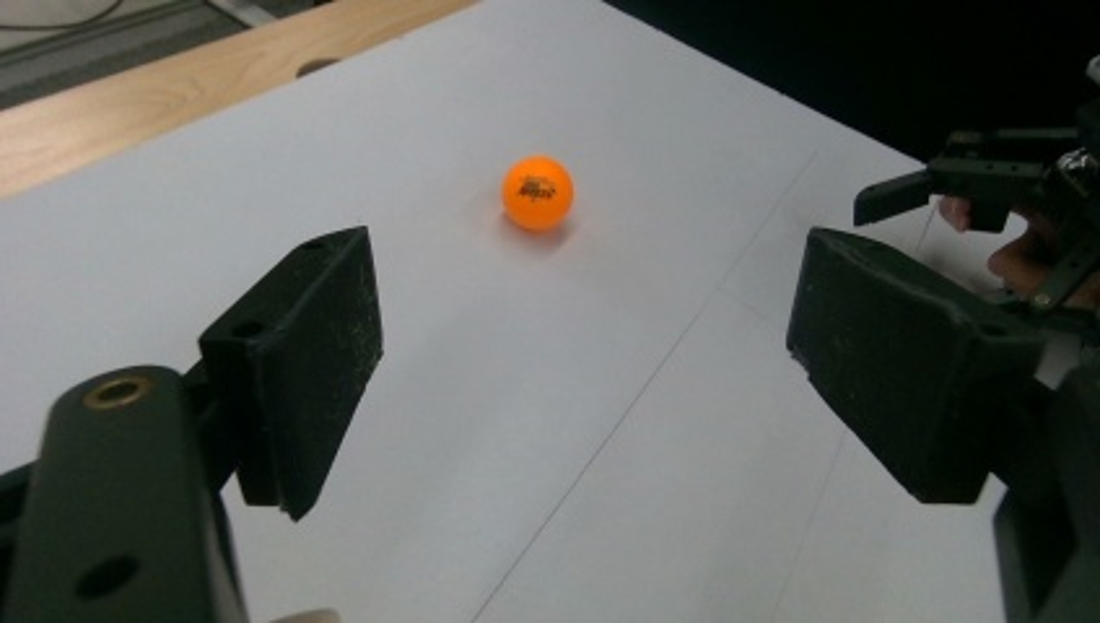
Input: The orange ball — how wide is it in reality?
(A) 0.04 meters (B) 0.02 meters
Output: A
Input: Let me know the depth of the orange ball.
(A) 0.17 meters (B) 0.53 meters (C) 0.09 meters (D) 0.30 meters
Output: D
